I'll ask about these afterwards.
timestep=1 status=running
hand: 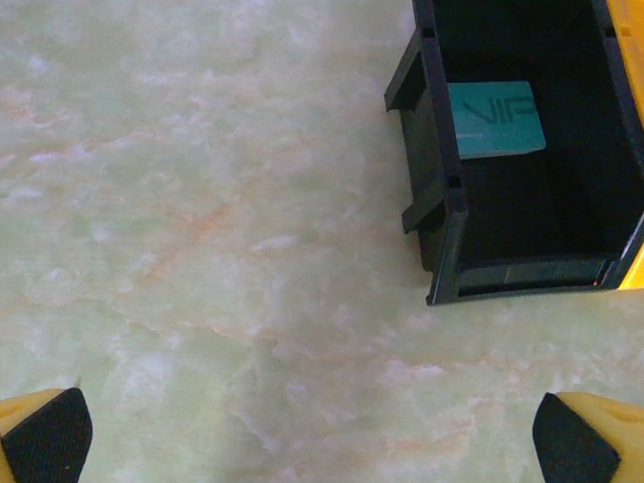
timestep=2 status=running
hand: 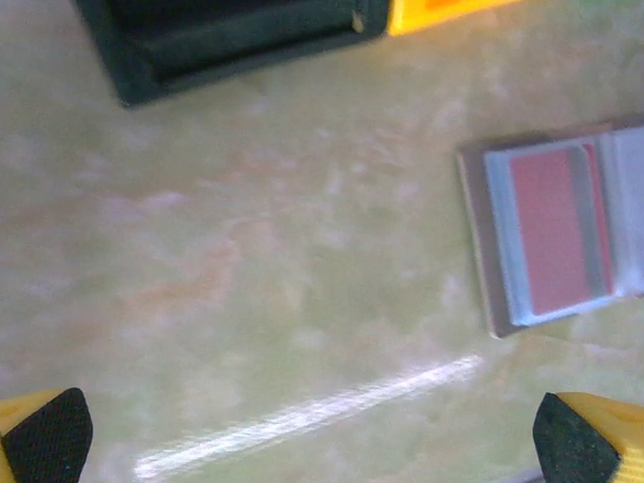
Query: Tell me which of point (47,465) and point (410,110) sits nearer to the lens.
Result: point (47,465)
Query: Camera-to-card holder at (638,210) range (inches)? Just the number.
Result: 10.6
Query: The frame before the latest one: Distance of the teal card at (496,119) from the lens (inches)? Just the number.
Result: 12.9
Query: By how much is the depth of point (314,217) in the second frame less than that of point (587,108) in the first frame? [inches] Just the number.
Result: 2.1
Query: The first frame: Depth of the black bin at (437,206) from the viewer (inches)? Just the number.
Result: 9.8
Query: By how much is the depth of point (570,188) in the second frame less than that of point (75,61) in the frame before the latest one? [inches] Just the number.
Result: 2.2
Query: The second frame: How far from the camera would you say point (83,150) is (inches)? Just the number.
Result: 8.0
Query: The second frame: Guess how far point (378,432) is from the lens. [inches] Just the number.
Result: 9.5
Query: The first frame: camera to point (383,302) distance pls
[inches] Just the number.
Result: 11.6
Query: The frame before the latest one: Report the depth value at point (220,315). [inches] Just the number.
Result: 11.0
